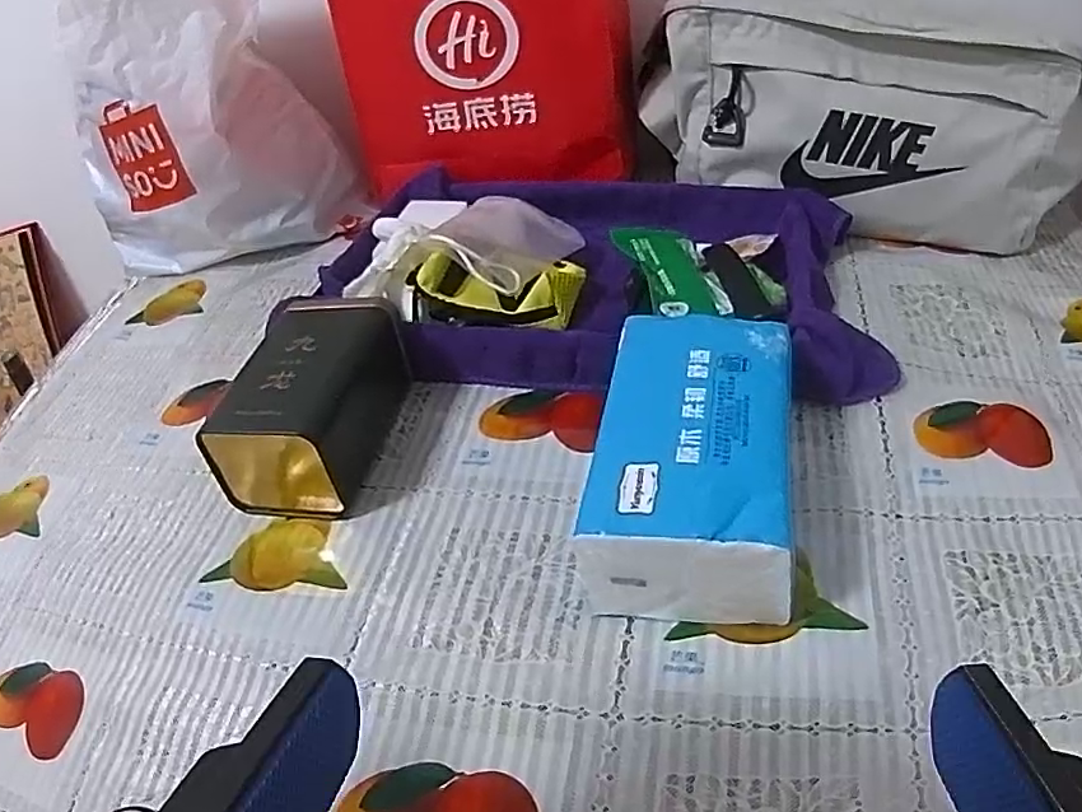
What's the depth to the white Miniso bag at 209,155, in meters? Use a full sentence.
Relative to the camera, the white Miniso bag at 209,155 sits at a depth of 0.52 metres.
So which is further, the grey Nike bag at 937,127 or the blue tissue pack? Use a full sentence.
Of the grey Nike bag at 937,127 and the blue tissue pack, the one sitting further away is the grey Nike bag.
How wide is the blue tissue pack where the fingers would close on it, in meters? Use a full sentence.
The estimated width of the blue tissue pack is 0.08 metres.
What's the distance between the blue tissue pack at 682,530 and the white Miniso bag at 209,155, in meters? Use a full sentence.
The 3D distance between the blue tissue pack at 682,530 and the white Miniso bag at 209,155 comes to 0.50 metres.
